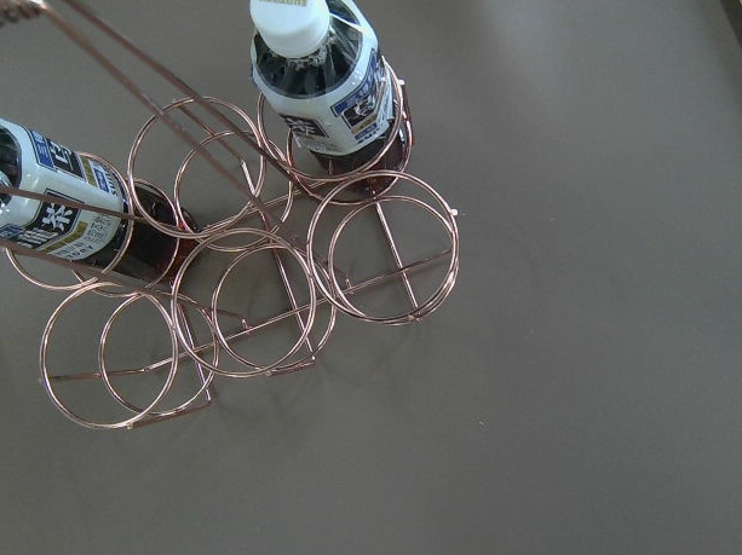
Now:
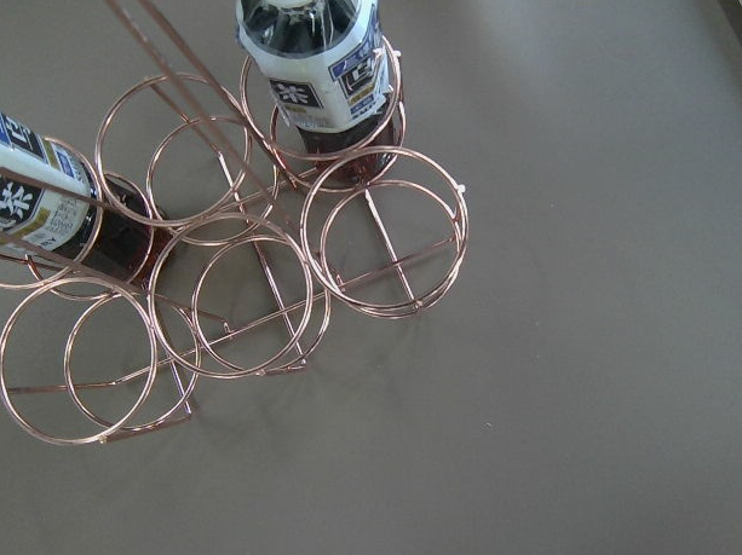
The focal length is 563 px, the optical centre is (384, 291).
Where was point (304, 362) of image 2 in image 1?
[313, 358]
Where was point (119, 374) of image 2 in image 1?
[147, 362]
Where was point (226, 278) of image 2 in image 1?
[245, 279]
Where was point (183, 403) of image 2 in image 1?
[203, 391]
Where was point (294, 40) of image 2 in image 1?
[299, 83]
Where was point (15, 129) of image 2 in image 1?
[57, 152]
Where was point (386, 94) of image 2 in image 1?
[390, 120]
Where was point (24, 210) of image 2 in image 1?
[65, 224]
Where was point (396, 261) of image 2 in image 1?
[401, 268]
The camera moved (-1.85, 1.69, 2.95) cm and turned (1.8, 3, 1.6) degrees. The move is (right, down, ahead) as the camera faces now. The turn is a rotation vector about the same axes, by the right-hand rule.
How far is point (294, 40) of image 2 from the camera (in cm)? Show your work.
Same point in image 1: (299, 83)
Lens distortion: small
With the camera's turn undone = (299, 83) rotated by (-1.8, -3, -1.6) degrees = (264, 104)
Parallax in y = 104 - 40 = 64 px
Pixels from centre = 104 - 291 = -187 px
Depth = (focal length * move down - pixels from centre * move ahead) / parallax = (563 * 1.69 - (-187) * 2.95) / 64 = (951.47 - (-551.65)) / 64 = 1503.12 / 64 = 23.5 cm
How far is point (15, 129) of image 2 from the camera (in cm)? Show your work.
Same point in image 1: (57, 152)
Lens distortion: small
With the camera's turn undone = (57, 152) rotated by (-1.8, -3, -1.6) degrees = (15, 176)
Parallax in y = 176 - 129 = 47 px
Pixels from centre = 176 - 291 = -115 px
Depth = (focal length * move down - pixels from centre * move ahead) / parallax = (563 * 1.69 - (-115) * 2.95) / 47 = (951.47 - (-339.25)) / 47 = 1290.72 / 47 = 27.5 cm
